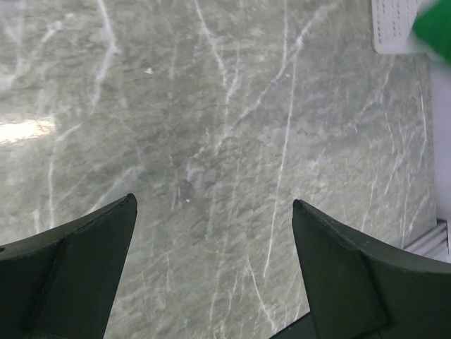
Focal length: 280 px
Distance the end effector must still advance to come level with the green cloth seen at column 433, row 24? Along the tool axis, the green cloth seen at column 433, row 24 sits beyond the tool tip by 5.0in.
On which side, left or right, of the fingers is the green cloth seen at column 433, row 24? To reach the green cloth seen at column 433, row 24, the hand has to go right.
